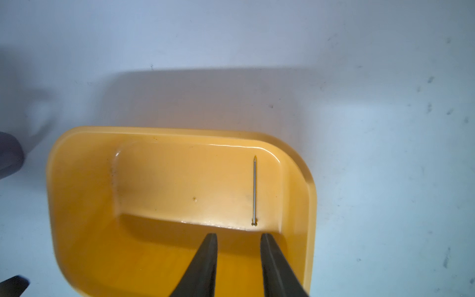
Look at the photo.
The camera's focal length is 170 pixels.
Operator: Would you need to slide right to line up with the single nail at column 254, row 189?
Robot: Yes.
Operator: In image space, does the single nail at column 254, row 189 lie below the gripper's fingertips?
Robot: No.
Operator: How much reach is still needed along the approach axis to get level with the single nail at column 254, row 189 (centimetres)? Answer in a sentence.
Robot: Only counting the approach direction, the single nail at column 254, row 189 is forward of the fingertip plane by 8.8cm.
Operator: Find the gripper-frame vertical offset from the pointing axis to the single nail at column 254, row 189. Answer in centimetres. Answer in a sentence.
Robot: The up/down offset of the single nail at column 254, row 189 from the tool axis, in the gripper's frame, is 3.8cm down.
